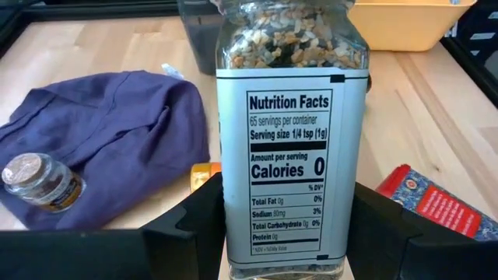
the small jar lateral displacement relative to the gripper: left: 20cm
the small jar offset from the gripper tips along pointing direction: 9cm
